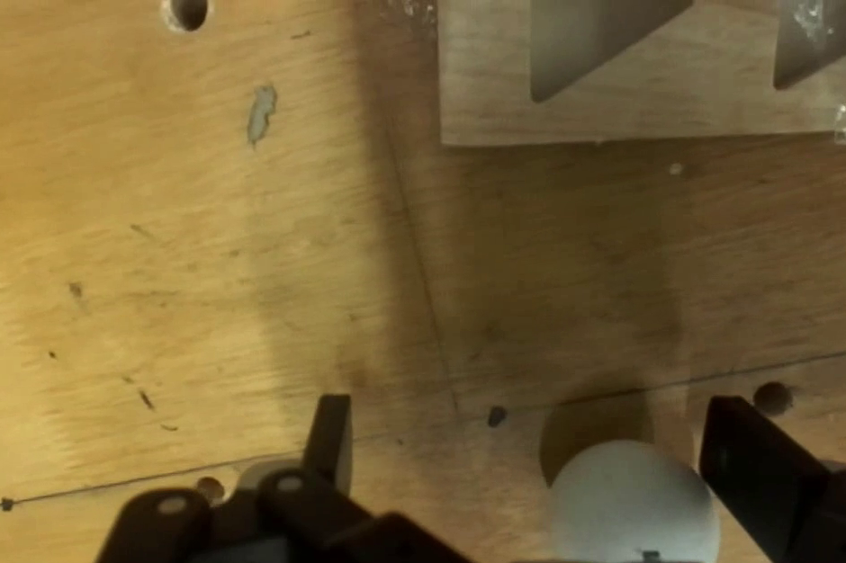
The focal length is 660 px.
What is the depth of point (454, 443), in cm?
18.5
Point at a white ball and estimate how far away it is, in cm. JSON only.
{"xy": [632, 502], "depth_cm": 14.6}
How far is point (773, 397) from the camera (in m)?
0.17
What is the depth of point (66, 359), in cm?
19.4
